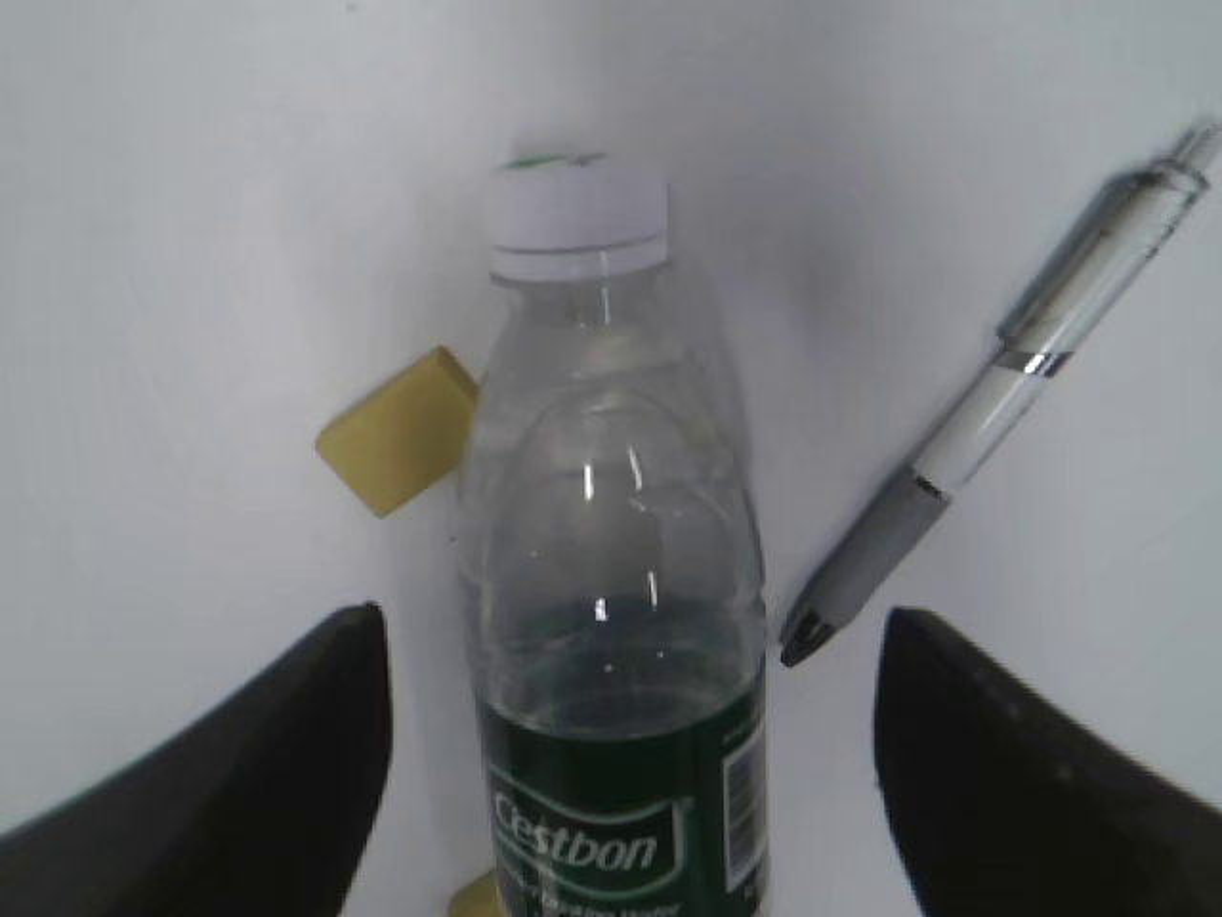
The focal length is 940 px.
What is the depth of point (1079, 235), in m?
0.194
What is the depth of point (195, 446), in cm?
19.7
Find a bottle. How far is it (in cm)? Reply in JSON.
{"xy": [613, 568], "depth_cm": 15.7}
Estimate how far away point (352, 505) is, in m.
0.204
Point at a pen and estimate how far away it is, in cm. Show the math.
Position in the image: (1138, 209)
Opposite edges: (783, 651), (1209, 121)
Size in the image = sqrt((1209 - 783)^2 + (651 - 121)^2) = 680 px
True size: about 14.1 cm
Depth = focal length * true size / size in the image = 940 * 14.1 / 680 = 19.5 cm
